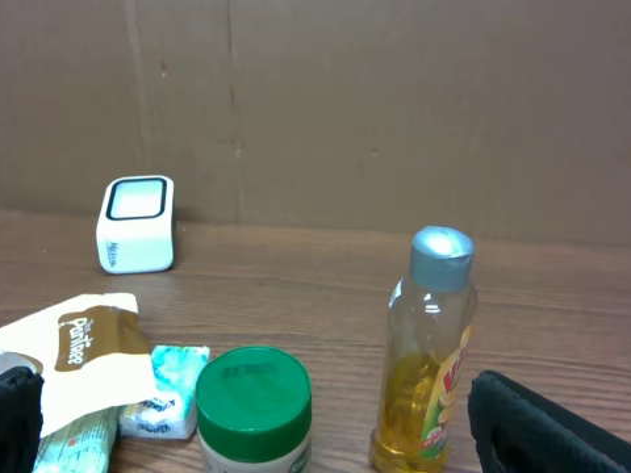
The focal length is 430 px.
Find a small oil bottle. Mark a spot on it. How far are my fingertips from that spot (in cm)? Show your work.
Where the fingertips would meet: pixel (264, 391), depth ≈ 9.5 cm
Small oil bottle: pixel (434, 297), depth ≈ 22.1 cm
Forward = object depth - fingertip depth = 22.1 - 9.5 = 12.6 cm
Right of the fingertips ≈ 8.8 cm
Down from the fingertips ≈ -0.2 cm
Straight-line distance = √(forward² + right² + down²) = √(12.6² + 8.8² + (-0.2)²) = 15.4 cm
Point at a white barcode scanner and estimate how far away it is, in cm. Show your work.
Location: (136, 212)
Edge pixels: (97, 224), (172, 224)
Apparent span = 172 - 97 = 75 px
Physical span ≈ 9.0 cm
Depth = focal length × physical span / apparent span = 430 × 9.0 / 75 = 51.6 cm
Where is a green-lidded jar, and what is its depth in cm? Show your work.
Location: (253, 385)
Edge pixels: (197, 409), (310, 409)
Apparent span = 310 - 197 = 113 px
Physical span ≈ 5.9 cm
Depth = focal length × physical span / apparent span = 430 × 5.9 / 113 = 22.5 cm
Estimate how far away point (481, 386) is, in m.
0.090
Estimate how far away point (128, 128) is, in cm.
63.6
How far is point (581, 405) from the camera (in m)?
0.321
